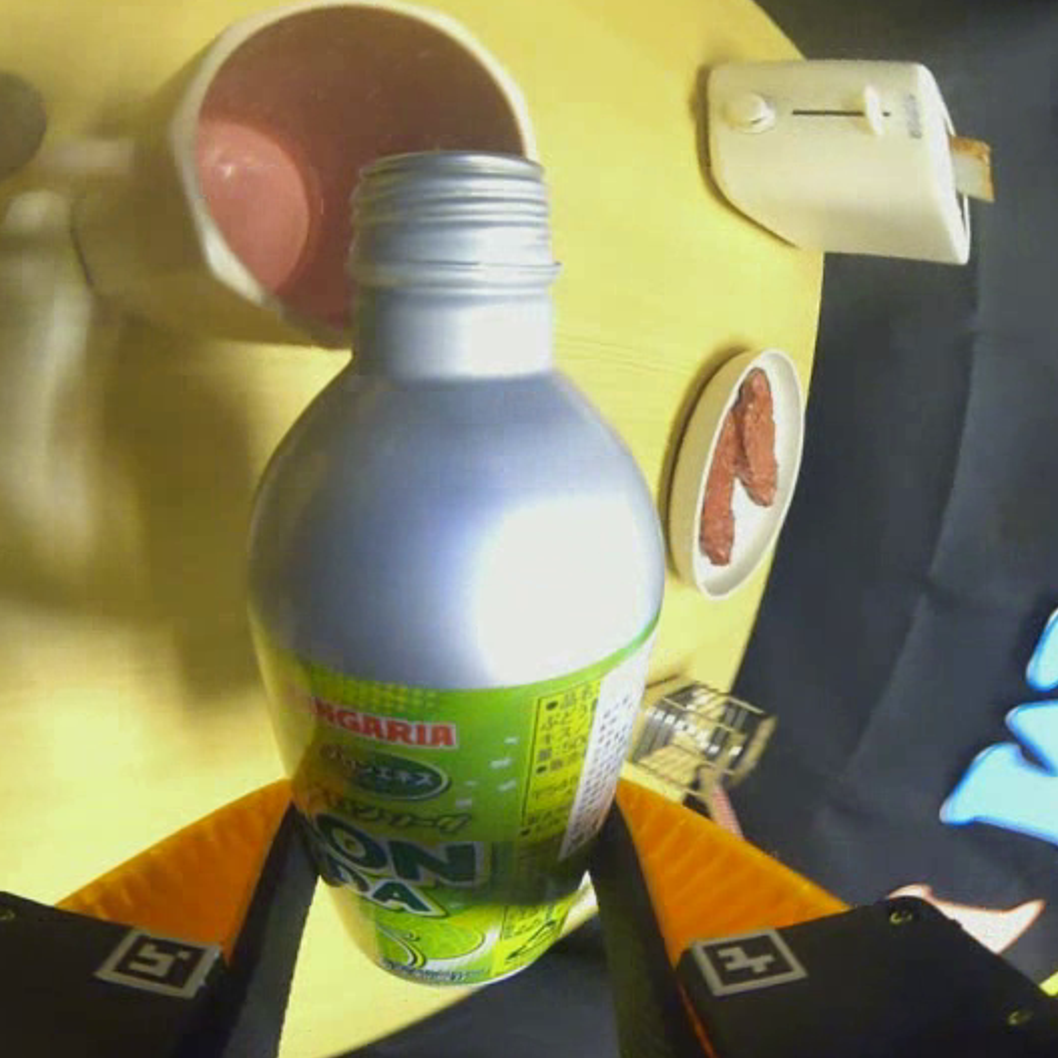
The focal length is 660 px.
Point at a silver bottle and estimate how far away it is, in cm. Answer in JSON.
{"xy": [456, 545], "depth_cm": 7.5}
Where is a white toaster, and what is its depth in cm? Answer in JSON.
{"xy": [838, 157], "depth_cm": 28.4}
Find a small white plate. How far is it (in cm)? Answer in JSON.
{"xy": [737, 468], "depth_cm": 47.1}
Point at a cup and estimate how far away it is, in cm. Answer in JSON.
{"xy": [310, 163], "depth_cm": 20.2}
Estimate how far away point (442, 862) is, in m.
0.097
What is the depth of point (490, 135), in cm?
15.1
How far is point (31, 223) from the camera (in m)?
0.164
